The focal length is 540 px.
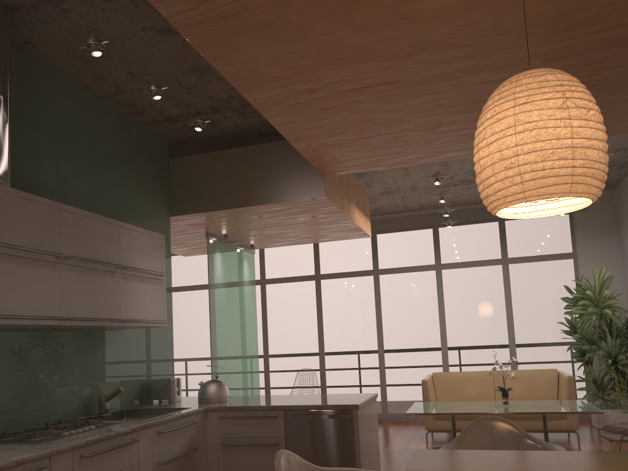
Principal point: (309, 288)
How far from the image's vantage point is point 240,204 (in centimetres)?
502

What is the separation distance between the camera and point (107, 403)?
398 cm

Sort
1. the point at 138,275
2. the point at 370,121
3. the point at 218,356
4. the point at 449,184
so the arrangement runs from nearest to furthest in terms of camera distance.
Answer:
the point at 370,121
the point at 138,275
the point at 218,356
the point at 449,184

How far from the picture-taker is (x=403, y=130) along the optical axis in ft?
12.4

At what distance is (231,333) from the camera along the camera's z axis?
641 centimetres

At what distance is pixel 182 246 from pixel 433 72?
177 inches

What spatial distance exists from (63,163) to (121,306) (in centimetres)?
113

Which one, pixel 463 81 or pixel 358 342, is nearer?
pixel 463 81

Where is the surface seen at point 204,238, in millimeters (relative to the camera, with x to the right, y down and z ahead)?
(-1238, -585, 6354)

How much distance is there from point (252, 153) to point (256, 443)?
2.62 meters

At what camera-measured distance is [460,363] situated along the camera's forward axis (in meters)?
8.55

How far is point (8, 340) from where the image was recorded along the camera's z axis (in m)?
3.32

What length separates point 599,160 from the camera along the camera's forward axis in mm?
1641

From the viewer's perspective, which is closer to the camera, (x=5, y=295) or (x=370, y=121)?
(x=5, y=295)

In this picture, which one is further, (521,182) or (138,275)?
(138,275)

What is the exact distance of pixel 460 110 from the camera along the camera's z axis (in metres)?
3.49

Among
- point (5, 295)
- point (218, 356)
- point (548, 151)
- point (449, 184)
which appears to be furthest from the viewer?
point (449, 184)

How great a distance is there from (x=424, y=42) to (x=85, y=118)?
2.74 m

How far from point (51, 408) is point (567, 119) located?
345 cm

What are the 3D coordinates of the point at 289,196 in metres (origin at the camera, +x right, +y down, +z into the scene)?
(-0.19, -0.83, 4.88)

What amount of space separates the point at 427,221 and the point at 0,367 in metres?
6.91

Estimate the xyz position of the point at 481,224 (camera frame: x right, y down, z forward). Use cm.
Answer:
(273, -102, 862)

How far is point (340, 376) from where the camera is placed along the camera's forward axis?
29.9ft
